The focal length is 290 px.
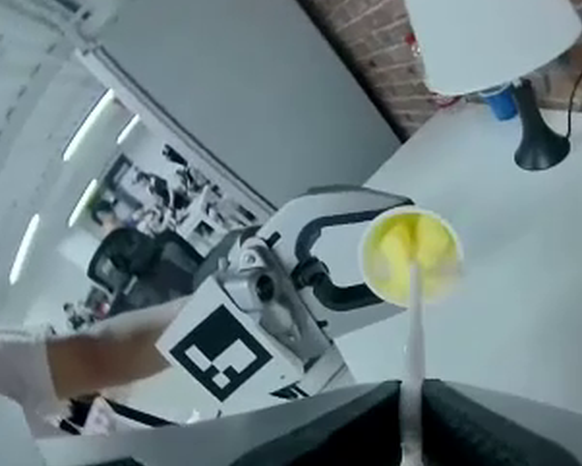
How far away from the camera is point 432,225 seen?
175 millimetres

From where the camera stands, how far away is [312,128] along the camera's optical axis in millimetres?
922

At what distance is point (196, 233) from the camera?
3.50 m

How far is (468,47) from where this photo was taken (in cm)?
23.5

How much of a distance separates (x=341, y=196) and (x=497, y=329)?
0.25 meters

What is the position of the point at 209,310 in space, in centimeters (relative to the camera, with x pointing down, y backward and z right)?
(4.9, -19.9, -5.4)

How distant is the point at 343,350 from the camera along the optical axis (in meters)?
0.46

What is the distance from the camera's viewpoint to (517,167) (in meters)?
0.37

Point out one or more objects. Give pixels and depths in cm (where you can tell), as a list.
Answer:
- cup [410,256]
- brush [414,347]: 10.9 cm

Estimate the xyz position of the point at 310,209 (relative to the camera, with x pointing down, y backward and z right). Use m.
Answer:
(-0.016, -0.208, 0.013)

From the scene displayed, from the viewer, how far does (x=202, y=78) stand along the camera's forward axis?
0.81 m

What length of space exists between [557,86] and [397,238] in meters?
0.48

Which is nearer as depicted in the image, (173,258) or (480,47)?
(480,47)

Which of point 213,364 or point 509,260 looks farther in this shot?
point 509,260

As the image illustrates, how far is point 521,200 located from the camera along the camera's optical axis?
13.13 inches

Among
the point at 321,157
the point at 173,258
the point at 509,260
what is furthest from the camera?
the point at 173,258

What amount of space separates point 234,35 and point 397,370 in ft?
2.98

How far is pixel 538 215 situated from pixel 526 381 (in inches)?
9.01
